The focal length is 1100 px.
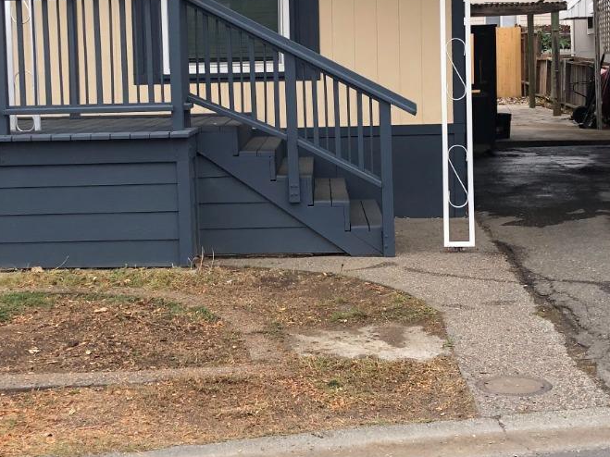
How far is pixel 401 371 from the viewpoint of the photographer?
231 inches

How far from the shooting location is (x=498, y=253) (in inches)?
340

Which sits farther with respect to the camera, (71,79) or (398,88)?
(398,88)

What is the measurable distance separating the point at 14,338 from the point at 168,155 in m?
1.92

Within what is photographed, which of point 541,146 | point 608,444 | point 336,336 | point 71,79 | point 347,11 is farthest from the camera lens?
point 541,146

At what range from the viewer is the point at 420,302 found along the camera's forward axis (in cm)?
714

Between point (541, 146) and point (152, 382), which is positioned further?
point (541, 146)

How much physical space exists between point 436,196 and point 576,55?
15864 mm

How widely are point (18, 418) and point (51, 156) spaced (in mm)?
2940

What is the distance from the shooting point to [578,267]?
8155 millimetres

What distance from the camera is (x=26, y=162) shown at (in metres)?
7.85

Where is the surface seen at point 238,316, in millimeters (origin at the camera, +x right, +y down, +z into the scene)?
(-412, 539, 6842)

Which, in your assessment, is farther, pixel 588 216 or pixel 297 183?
pixel 588 216

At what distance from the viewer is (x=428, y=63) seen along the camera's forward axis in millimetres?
9795

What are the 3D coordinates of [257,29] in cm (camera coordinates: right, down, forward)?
(-34, -142, 772)

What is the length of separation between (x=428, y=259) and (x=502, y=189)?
13.7 feet

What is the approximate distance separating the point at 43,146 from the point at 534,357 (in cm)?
380

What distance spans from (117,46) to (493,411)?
17.7 ft

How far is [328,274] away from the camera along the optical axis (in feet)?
25.8

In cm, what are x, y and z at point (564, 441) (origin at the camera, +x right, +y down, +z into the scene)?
(115, 94, 504)

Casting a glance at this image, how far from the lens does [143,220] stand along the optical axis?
7.91 meters

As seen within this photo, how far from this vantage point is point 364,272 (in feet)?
26.0

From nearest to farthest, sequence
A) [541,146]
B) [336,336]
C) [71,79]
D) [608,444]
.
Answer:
[608,444]
[336,336]
[71,79]
[541,146]
